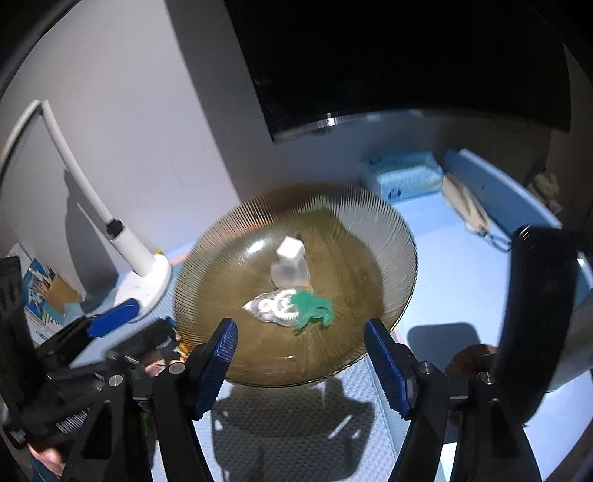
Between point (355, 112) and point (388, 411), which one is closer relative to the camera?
point (388, 411)

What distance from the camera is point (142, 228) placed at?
398 millimetres

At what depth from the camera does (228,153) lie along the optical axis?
1.139 ft

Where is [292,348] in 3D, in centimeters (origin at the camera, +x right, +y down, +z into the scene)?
(-0.6, 9.6, 24.0)

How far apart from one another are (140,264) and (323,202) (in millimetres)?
360

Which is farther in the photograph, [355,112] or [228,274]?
[228,274]

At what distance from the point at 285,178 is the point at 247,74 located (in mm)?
204

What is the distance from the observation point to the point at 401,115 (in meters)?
0.244

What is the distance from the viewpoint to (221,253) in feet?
1.055

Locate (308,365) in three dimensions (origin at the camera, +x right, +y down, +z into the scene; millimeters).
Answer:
(11, 108, 220)

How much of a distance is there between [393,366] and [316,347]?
168 mm

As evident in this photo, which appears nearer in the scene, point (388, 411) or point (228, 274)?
point (388, 411)

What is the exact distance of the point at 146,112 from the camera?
253 millimetres

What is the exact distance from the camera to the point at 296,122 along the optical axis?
0.790 ft

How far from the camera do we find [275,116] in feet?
0.758

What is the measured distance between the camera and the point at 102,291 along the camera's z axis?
428 mm

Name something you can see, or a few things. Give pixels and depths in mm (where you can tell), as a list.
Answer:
- ribbed amber glass bowl (230, 241)
- white desk lamp (143, 267): 375 mm
- clear correction-tape dispenser (272, 308)
- dark monitor (389, 63)
- clear small cup (291, 273)
- white charger cube (291, 247): 305 mm

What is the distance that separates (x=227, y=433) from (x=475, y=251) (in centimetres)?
40.0
